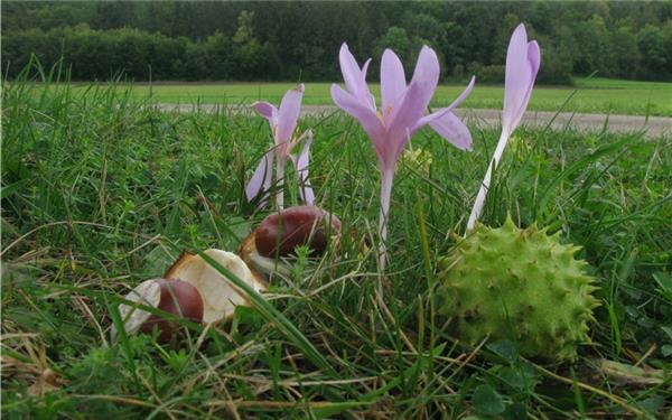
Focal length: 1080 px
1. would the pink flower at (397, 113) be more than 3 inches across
Nope.
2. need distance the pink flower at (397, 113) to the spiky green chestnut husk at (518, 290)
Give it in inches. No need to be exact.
3 inches.
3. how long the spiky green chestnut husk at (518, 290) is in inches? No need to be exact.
2 inches.
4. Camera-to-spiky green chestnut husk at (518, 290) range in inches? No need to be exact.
15 inches.
